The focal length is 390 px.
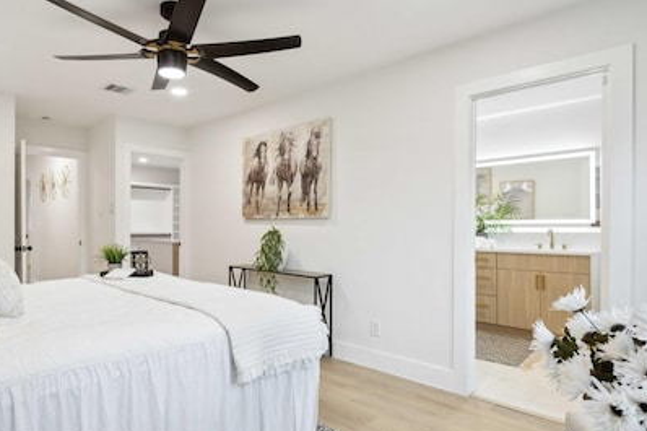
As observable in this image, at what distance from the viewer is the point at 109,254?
2.90m

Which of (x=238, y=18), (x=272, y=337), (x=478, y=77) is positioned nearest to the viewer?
(x=272, y=337)

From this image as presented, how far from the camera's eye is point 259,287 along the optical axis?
427cm

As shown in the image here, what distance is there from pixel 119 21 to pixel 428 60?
222 cm

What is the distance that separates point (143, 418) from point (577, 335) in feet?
4.19

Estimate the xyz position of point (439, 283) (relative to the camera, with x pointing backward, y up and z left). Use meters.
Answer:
(-3.11, -0.51, -0.81)

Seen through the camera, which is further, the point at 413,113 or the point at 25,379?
the point at 413,113

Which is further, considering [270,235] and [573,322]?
[270,235]

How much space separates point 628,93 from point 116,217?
4.40 m

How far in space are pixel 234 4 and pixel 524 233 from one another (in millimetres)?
4477

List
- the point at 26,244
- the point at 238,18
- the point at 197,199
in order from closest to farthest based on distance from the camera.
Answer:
the point at 238,18
the point at 26,244
the point at 197,199

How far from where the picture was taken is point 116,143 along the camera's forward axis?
4207mm

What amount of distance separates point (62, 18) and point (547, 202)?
5.27m

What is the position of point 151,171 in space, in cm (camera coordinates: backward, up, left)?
(-728, 87, 344)

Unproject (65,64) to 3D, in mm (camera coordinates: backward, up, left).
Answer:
(-2851, 1218, 2079)

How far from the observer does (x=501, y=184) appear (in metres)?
5.52

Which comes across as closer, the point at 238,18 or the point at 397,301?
the point at 238,18

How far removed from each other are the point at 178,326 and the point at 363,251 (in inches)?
88.2

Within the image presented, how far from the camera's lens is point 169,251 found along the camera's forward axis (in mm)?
6445

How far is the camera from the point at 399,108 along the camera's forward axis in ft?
11.0

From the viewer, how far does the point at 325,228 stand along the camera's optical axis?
12.4 feet

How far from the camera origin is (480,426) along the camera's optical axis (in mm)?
2559

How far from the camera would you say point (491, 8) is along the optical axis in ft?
8.62
